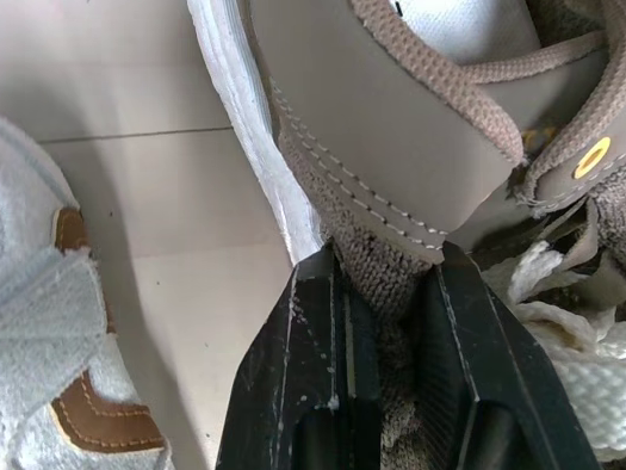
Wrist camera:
pixel (84, 444)/pixel (592, 117) closer to camera = pixel (592, 117)
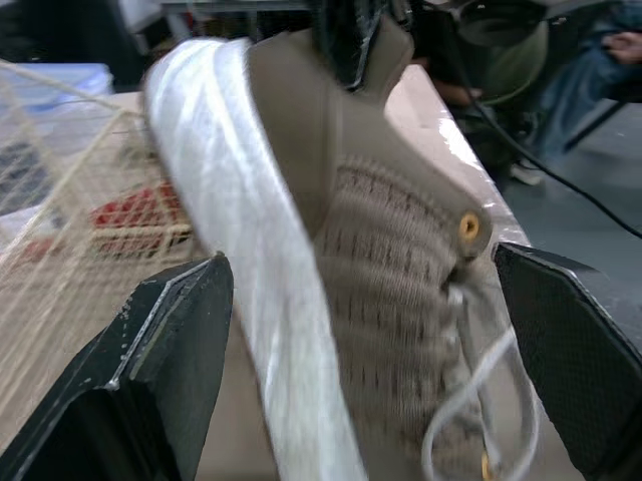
pixel (127, 426)/pixel (73, 285) closer to camera = pixel (127, 426)
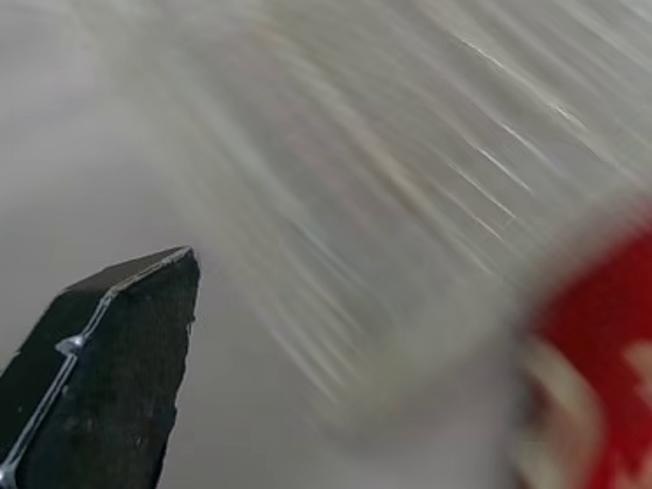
pixel (479, 216)/pixel (160, 368) closer to camera = pixel (160, 368)
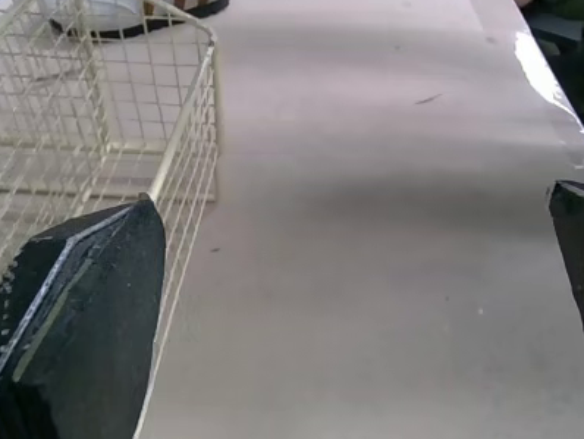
pixel (421, 85)/pixel (474, 282) closer to camera = pixel (474, 282)
